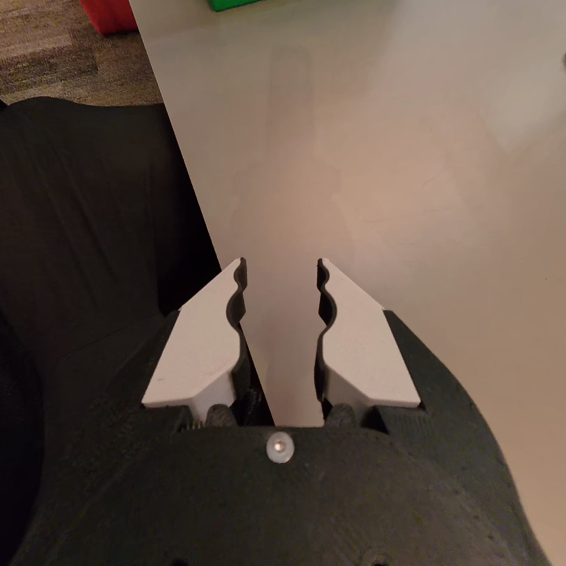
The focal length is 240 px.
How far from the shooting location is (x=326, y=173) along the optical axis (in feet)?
0.774

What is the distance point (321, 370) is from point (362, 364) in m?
0.012

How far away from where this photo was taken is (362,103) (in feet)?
0.835

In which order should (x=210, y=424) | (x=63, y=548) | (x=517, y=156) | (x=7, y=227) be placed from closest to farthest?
(x=63, y=548) → (x=210, y=424) → (x=7, y=227) → (x=517, y=156)

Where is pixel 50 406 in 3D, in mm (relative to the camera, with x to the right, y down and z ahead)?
(-179, 95, 183)

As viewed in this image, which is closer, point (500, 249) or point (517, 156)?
point (500, 249)

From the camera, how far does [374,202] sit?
0.232 metres

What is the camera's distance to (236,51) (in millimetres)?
259

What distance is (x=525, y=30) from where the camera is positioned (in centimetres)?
28.7

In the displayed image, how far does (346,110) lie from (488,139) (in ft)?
0.506

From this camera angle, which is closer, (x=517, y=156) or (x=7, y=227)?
(x=7, y=227)

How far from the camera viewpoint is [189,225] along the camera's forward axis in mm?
235

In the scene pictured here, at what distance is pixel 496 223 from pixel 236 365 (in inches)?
11.41

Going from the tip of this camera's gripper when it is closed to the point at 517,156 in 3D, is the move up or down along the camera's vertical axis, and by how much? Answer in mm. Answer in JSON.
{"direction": "up", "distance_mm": 119}

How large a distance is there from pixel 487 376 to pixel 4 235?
0.428 meters

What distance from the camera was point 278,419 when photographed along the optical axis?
0.189m

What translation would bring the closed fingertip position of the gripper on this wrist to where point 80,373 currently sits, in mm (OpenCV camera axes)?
(-163, 87, 38)

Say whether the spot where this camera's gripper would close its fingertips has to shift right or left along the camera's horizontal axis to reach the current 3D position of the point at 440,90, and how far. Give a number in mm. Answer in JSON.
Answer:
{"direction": "right", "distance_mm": 174}

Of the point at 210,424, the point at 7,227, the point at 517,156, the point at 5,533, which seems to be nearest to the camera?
the point at 210,424

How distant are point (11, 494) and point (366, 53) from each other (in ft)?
1.631

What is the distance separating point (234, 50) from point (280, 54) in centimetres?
5.1

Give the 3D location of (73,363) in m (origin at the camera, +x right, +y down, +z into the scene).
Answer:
(-0.169, 0.065, 0.191)

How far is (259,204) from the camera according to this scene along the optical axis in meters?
0.226

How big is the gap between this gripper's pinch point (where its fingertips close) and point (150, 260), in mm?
144

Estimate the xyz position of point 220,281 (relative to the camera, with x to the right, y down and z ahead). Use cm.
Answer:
(-2.9, -0.1, 10.9)

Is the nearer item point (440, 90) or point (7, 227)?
point (7, 227)

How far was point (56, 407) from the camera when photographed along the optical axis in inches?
7.21
